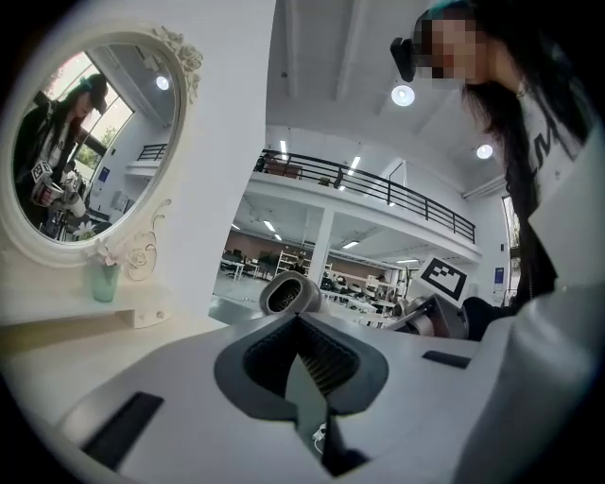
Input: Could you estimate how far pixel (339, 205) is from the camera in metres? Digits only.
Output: 2.84
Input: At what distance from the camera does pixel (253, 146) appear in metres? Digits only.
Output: 0.92
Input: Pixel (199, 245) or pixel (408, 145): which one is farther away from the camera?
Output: pixel (408, 145)
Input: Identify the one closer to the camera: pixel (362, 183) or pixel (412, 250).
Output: pixel (362, 183)
